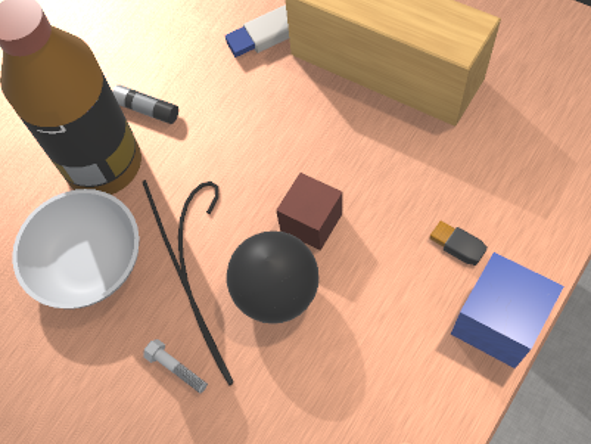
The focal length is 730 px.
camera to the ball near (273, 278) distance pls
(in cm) 41.5
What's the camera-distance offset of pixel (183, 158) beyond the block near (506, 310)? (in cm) 10.9
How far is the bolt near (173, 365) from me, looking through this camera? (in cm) 44.2
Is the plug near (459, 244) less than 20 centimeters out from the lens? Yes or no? no
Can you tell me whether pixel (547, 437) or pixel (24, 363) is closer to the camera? pixel (24, 363)
